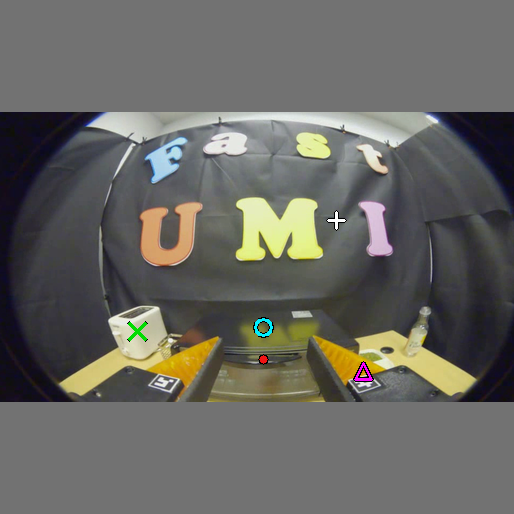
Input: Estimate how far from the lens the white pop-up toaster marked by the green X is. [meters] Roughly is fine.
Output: 0.39 metres.
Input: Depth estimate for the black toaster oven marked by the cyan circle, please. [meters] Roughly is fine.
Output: 0.33 metres.
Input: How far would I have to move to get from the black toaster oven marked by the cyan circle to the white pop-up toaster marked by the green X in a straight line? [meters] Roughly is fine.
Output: 0.41 metres.
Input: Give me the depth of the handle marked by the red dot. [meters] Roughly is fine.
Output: 0.21 metres.
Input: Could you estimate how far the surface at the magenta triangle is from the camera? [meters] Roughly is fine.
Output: 0.07 metres.
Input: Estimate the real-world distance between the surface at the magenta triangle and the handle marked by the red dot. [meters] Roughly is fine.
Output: 0.18 metres.
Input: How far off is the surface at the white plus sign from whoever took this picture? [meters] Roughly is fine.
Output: 0.68 metres.
